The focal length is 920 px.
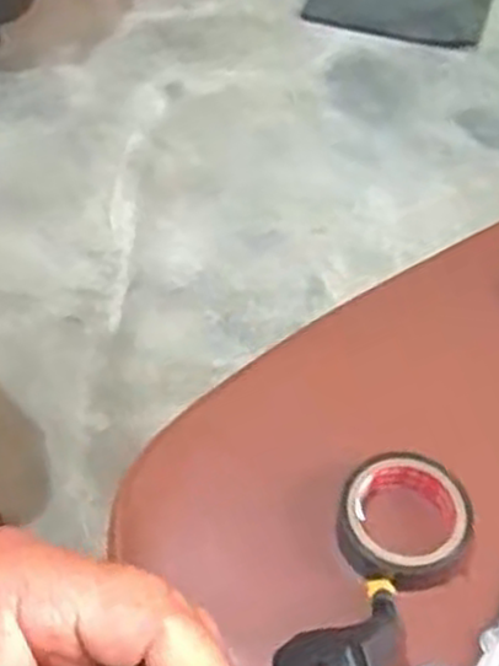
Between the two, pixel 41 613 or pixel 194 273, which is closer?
pixel 41 613

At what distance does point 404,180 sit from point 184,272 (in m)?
0.296

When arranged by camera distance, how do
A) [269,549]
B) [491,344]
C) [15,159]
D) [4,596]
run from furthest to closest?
[15,159] → [491,344] → [269,549] → [4,596]

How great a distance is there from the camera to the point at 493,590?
345 millimetres

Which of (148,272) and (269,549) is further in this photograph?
(148,272)

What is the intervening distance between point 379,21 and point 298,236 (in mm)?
368

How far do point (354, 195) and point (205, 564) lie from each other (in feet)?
2.608

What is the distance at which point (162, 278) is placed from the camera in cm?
102.9

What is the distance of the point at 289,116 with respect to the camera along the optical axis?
1.160 metres

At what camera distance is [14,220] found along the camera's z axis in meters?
1.049

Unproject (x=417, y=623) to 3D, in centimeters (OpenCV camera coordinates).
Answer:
(6.1, 10.6, 33.5)

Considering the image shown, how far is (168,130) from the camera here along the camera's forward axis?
1140 mm

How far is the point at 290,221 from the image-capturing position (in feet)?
3.568

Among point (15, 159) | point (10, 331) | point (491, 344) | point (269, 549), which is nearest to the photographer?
point (269, 549)

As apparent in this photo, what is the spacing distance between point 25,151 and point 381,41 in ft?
1.615

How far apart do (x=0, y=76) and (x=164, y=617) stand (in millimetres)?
1111

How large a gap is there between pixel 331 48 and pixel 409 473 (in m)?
0.970

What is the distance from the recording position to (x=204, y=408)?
0.402 metres

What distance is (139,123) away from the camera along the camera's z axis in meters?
1.138

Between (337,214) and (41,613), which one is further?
(337,214)

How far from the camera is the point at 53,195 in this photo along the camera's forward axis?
1059 millimetres

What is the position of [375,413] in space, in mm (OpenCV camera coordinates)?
(54, 35, 397)

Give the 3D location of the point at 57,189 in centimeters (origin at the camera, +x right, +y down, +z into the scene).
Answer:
(-22.1, -16.4, 106.2)
